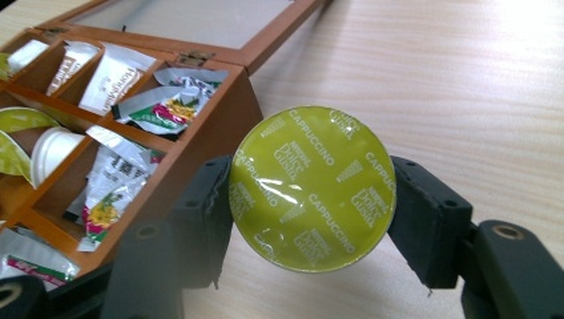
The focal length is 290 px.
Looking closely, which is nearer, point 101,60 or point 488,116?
point 488,116

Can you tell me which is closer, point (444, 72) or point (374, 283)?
point (374, 283)

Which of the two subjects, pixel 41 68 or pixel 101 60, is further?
pixel 41 68

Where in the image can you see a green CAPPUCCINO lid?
[310,188]

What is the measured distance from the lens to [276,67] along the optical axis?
0.253 metres

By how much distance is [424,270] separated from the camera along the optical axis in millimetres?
74

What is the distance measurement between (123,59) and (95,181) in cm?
9.9

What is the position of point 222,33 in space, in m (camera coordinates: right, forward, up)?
(-0.059, 0.290, 0.126)

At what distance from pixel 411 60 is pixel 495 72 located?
0.056 meters

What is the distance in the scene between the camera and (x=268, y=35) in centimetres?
20.8

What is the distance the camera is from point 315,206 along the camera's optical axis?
0.082 meters

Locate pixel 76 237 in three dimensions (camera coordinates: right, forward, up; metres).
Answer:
(-0.101, 0.141, -0.038)

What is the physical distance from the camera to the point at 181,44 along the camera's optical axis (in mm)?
215

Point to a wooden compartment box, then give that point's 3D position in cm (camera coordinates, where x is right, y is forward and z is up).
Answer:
(220, 125), at (-3.7, 17.4, 2.0)

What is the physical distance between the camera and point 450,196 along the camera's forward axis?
72 millimetres

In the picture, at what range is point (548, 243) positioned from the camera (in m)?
0.142

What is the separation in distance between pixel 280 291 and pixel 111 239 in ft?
0.286

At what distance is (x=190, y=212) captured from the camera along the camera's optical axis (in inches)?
2.65

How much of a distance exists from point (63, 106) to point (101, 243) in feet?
0.394
